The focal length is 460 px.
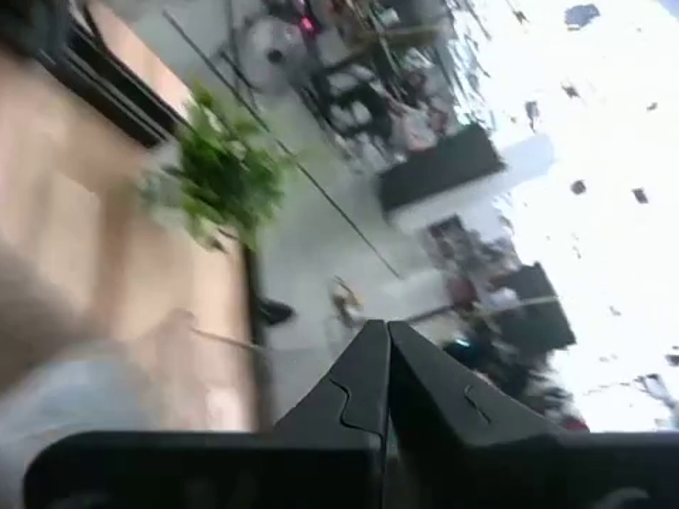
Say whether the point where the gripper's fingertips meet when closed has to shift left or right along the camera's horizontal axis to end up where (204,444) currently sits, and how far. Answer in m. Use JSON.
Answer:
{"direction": "left", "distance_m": 0.022}

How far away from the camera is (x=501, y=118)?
432.9 centimetres

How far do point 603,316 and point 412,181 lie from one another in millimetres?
2161

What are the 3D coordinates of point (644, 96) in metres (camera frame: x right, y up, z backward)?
(2.423, 1.254, -3.604)

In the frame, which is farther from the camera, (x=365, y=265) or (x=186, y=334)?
(x=365, y=265)

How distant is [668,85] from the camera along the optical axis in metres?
3.434

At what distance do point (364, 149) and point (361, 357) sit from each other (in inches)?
190.76

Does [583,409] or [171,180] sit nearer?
[171,180]

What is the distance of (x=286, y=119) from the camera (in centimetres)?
391.3

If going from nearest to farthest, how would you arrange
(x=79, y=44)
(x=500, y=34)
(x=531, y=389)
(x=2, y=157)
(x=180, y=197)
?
(x=2, y=157), (x=180, y=197), (x=79, y=44), (x=531, y=389), (x=500, y=34)

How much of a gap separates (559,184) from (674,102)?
1.010 meters

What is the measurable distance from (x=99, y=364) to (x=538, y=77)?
461.6 cm

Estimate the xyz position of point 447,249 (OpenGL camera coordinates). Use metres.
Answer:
(1.077, 0.048, -4.567)

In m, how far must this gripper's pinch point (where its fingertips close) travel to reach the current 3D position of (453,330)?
3.531

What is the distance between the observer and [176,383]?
430mm

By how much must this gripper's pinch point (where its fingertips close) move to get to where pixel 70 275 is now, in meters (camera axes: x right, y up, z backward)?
(-0.228, 0.003, -0.258)

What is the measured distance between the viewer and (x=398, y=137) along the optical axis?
4.737 meters

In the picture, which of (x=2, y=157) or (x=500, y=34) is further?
(x=500, y=34)

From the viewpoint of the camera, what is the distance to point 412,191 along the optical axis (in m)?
4.757

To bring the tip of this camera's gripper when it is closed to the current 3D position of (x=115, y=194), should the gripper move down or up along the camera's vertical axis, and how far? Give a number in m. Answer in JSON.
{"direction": "up", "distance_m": 0.078}

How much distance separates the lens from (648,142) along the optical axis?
3610 millimetres

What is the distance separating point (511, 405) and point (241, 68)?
366.3cm

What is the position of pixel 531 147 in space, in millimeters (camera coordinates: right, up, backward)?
(1775, 988, -4228)

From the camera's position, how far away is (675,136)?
3.452 m

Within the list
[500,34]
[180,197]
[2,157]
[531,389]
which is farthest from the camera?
[500,34]

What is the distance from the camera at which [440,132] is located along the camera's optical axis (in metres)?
4.621

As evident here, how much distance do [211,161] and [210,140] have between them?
0.020 meters
